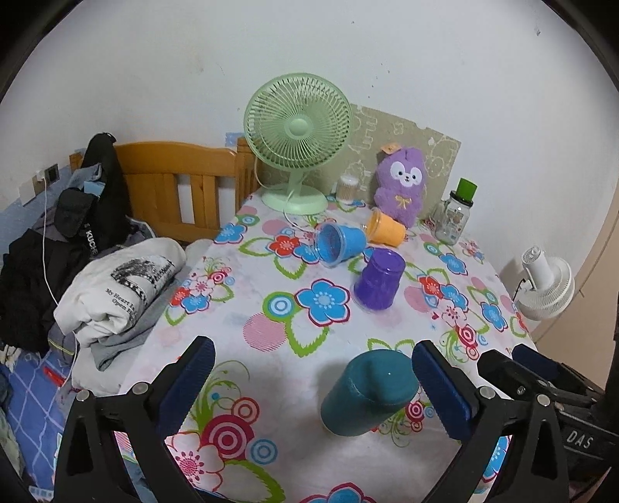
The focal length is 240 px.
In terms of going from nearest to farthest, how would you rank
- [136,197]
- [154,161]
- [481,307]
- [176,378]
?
[176,378] < [481,307] < [154,161] < [136,197]

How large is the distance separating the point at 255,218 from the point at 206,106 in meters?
0.414

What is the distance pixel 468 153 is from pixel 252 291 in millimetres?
722

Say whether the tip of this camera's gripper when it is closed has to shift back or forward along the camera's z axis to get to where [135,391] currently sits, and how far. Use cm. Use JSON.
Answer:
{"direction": "back", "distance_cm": 7.2}

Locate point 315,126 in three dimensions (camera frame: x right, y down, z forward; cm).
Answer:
(0.6, -27.5, 40.0)

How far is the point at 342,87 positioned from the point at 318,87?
0.692ft

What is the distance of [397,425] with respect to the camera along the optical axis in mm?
220

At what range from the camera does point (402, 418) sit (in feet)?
0.748

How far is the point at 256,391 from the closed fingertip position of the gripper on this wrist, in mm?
157

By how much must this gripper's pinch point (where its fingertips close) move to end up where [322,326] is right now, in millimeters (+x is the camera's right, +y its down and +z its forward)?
(15, 44, 192)

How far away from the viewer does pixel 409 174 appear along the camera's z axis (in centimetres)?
55.9

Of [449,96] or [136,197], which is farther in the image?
[136,197]

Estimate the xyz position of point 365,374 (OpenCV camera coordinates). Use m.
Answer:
(0.039, 0.078, 0.161)

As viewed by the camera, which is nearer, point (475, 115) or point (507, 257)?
point (475, 115)

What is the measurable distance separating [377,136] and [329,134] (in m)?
0.235

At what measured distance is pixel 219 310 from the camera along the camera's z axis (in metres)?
0.312

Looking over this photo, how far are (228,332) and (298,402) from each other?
126 millimetres

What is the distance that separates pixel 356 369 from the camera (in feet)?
0.540

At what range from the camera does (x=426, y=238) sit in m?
0.594

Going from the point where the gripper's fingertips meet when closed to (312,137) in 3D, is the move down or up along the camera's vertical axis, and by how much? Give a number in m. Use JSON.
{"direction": "up", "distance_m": 0.293}

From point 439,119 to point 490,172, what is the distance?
10.02 inches

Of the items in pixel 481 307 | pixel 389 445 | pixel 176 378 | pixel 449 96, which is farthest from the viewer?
pixel 449 96

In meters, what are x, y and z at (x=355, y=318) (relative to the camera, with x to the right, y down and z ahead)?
(0.065, 0.072, 0.343)

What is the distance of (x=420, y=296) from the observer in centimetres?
40.4

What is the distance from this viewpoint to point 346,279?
0.409 metres

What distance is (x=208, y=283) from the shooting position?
1.133ft

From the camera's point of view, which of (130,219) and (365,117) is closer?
(365,117)
